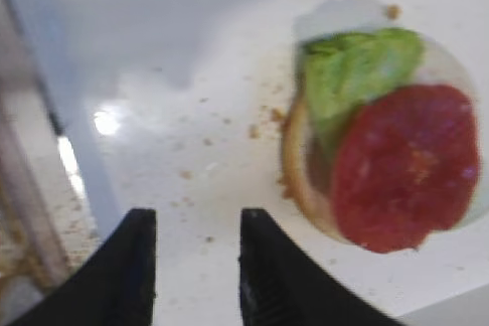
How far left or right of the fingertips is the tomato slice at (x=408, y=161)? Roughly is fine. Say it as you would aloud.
Right eight centimetres
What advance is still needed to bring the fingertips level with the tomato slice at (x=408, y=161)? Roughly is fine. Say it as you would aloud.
Seven centimetres
